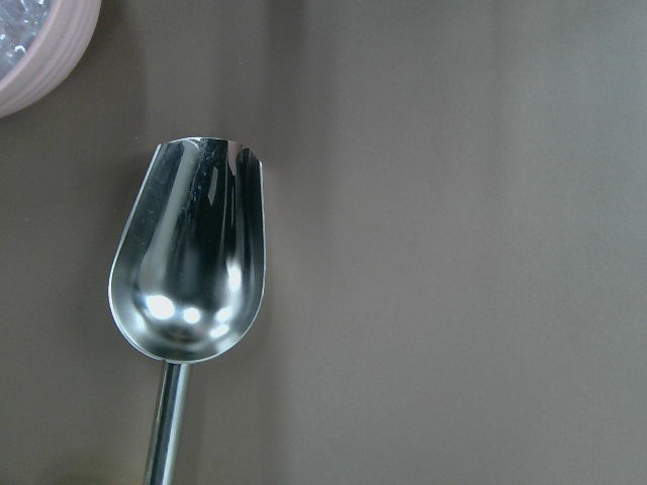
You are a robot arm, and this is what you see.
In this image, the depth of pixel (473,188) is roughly 31.9 cm.
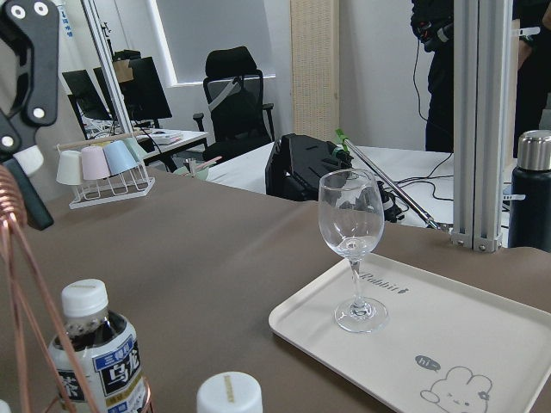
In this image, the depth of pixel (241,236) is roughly 80.8 cm.
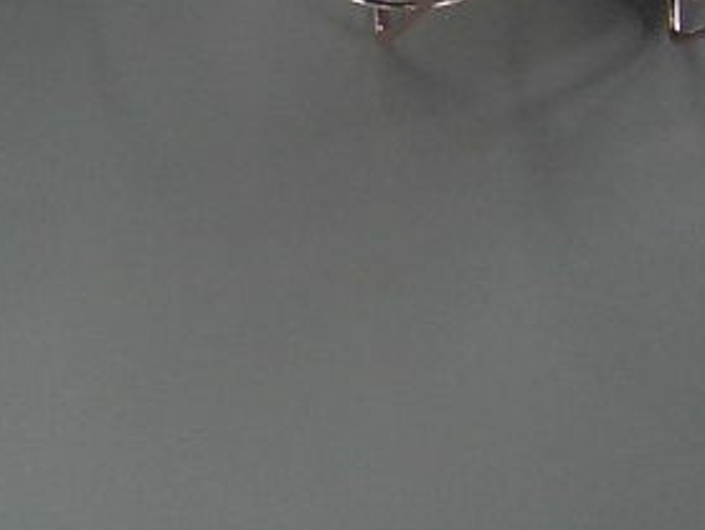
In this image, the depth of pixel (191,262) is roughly 35.6 cm.
